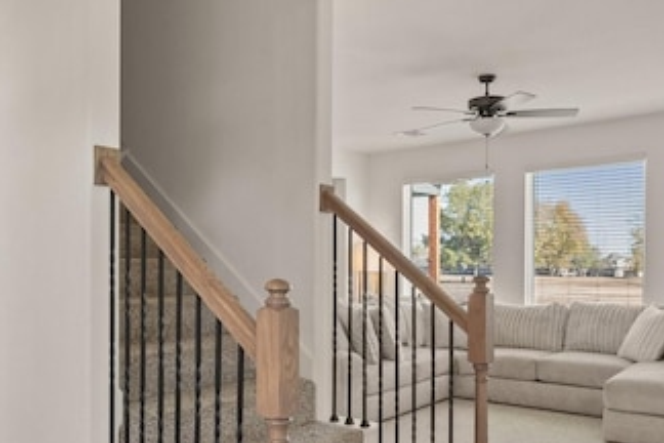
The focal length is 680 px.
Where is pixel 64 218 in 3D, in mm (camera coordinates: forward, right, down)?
(2176, -866, -6)

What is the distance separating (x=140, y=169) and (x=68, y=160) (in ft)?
5.14

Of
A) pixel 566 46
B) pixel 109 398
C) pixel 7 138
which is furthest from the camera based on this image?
pixel 566 46

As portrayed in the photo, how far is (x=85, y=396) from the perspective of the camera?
205 cm

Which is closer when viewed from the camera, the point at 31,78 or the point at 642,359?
the point at 31,78

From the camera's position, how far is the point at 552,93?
5.72 metres

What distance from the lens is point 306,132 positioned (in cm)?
292

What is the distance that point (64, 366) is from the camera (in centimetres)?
213

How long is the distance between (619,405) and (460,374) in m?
1.78

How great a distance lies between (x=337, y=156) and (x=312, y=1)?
5.27 meters

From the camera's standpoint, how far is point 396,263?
282 centimetres

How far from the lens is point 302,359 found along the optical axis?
287cm

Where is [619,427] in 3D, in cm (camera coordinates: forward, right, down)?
(465, 198, 143)

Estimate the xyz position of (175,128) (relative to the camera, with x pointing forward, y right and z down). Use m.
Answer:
(3.47, -0.80, -0.46)

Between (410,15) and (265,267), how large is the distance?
71.7 inches

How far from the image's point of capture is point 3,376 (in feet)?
7.88

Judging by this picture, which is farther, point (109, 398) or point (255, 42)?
point (255, 42)

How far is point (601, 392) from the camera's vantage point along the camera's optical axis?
5.49 meters

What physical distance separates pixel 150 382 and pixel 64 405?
53 centimetres

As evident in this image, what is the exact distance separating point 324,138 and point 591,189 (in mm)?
4713

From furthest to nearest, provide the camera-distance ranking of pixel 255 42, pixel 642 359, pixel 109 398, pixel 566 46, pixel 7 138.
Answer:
pixel 642 359, pixel 566 46, pixel 255 42, pixel 7 138, pixel 109 398

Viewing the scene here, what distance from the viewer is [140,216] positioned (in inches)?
78.7
